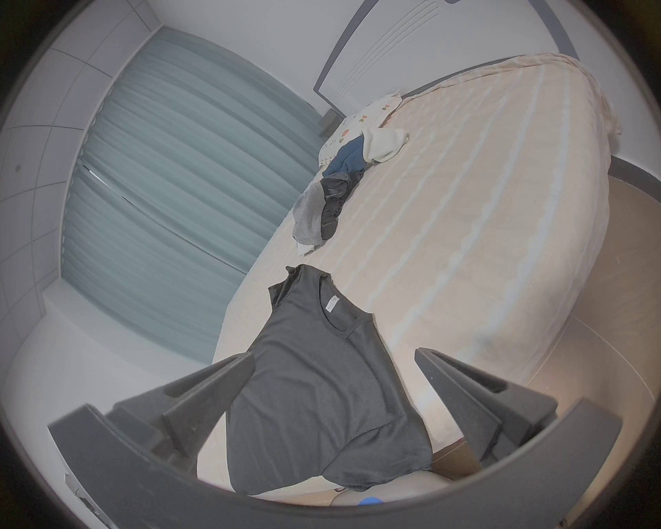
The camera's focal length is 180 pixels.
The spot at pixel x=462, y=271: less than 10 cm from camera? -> No.
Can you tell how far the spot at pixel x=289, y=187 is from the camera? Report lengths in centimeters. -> 158.6 cm.
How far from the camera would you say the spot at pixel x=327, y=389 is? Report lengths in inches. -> 9.4 in.
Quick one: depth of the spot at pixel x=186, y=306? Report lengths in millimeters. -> 1706 mm.
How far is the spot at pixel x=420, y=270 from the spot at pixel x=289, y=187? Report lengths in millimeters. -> 1625 mm.
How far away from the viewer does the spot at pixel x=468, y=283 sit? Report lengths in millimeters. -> 168 mm.
